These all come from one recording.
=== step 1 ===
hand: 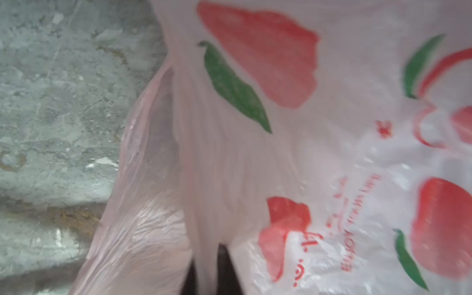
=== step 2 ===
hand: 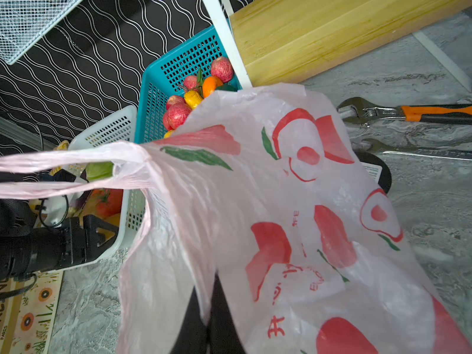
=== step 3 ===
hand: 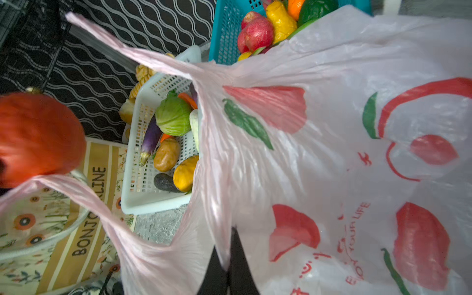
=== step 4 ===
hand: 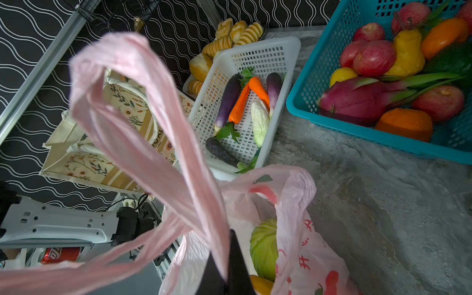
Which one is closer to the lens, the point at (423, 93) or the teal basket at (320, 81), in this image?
the point at (423, 93)
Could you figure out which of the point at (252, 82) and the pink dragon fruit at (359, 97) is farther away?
the point at (252, 82)
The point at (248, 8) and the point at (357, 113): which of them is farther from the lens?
the point at (248, 8)
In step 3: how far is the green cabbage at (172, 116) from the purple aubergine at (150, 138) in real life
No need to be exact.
around 0.10 m
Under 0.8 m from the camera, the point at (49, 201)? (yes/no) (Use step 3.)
yes
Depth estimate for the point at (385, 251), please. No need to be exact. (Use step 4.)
around 0.29 m
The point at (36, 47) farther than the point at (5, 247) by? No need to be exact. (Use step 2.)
around 0.22 m
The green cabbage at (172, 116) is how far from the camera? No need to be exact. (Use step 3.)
around 0.42 m
